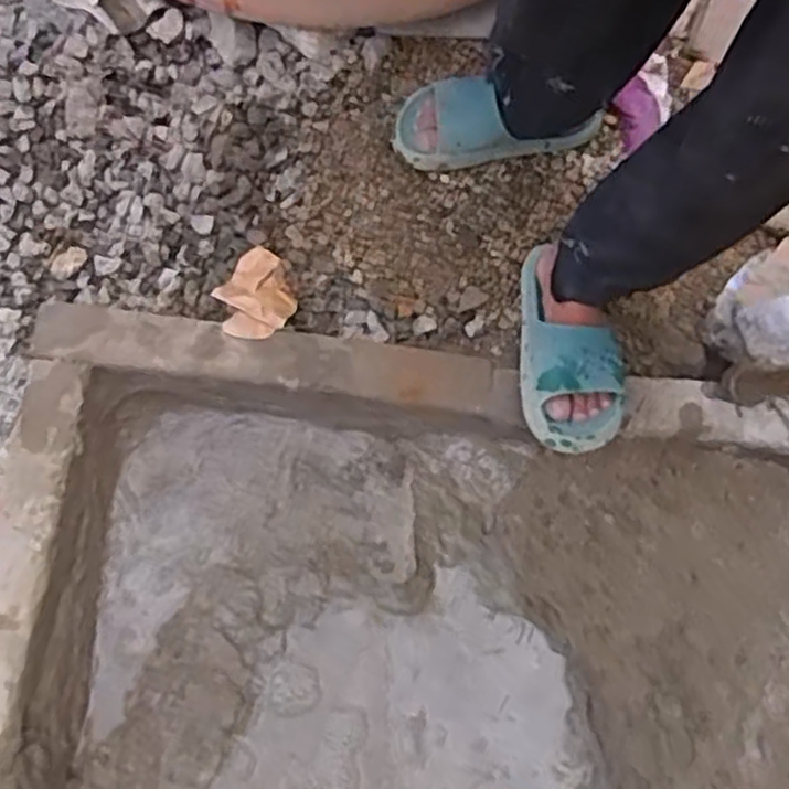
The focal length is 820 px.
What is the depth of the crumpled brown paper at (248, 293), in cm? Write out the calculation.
Edge pixels: (256, 246), (256, 340)
Actual span ≈ 13.0 cm
Span in the image = 340 - 246 = 94 px
Depth = focal length * actual span / span in the image = 820 * 13.0 / 94 = 113.4 cm
